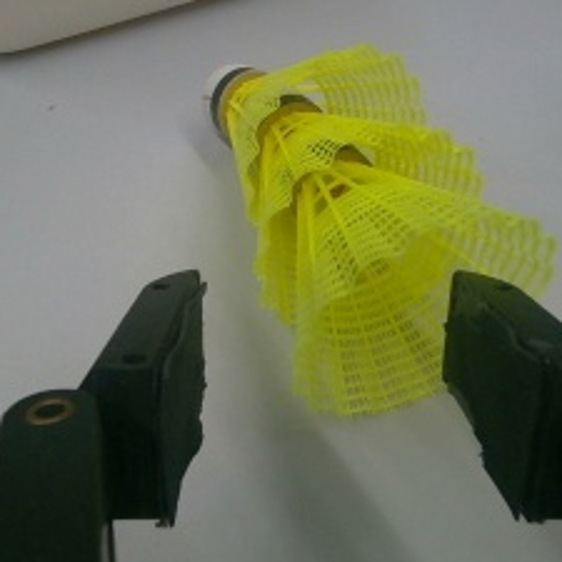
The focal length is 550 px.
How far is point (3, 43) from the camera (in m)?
0.24
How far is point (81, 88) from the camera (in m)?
0.23
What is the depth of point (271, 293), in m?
0.14
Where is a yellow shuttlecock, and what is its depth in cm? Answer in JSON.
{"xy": [373, 221], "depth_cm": 12.1}
